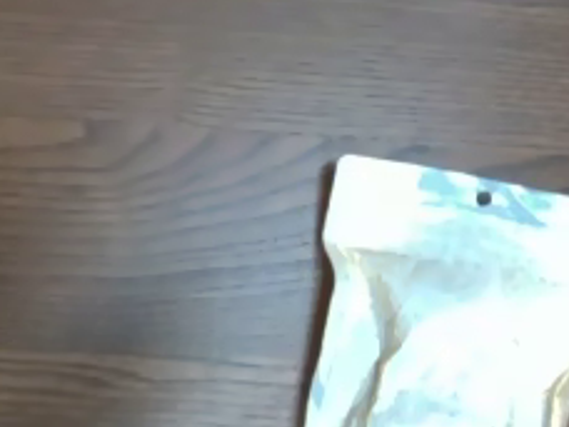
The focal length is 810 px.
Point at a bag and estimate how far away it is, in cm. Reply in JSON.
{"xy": [480, 263], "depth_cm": 42.1}
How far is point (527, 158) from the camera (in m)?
0.450
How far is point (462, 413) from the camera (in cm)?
41.3
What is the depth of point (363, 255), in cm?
42.7
